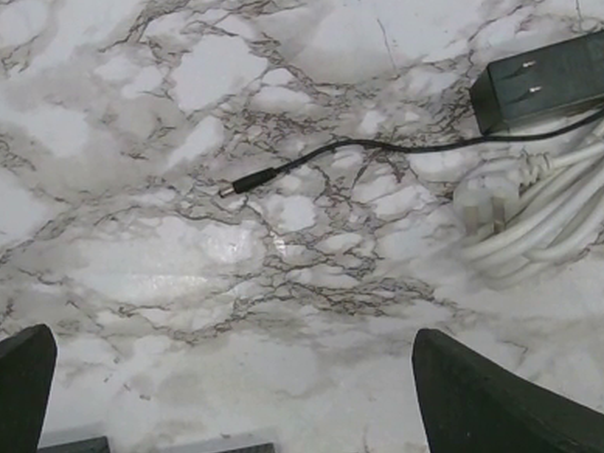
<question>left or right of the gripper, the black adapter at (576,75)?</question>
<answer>Right</answer>
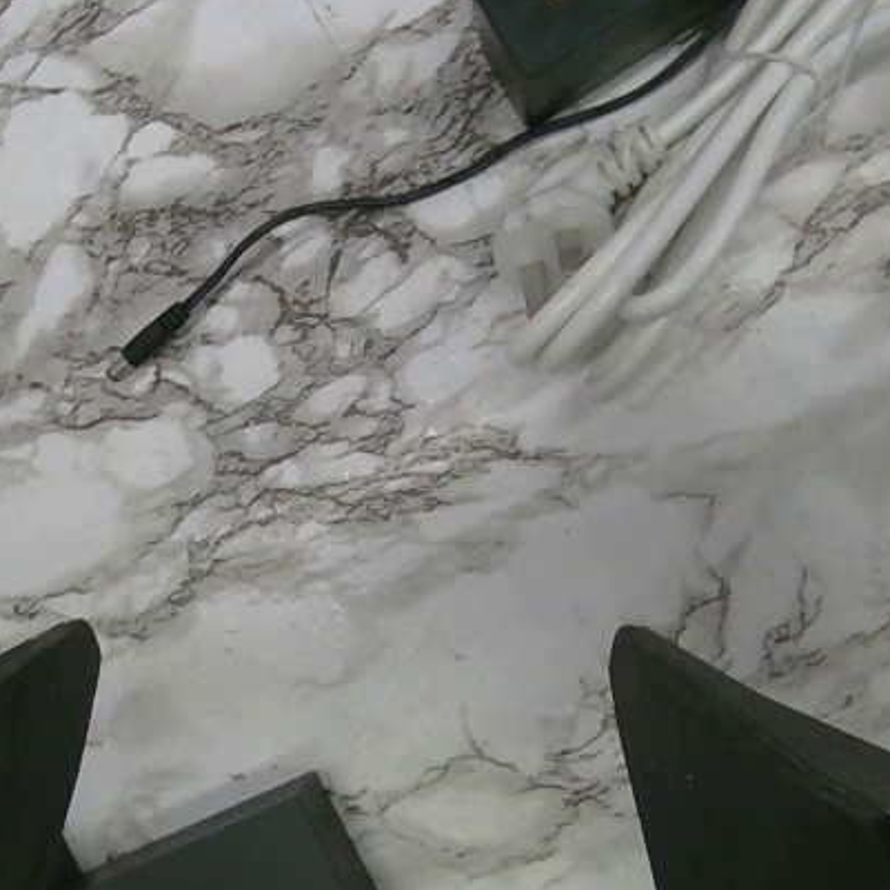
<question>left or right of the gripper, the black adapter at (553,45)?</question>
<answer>Right</answer>
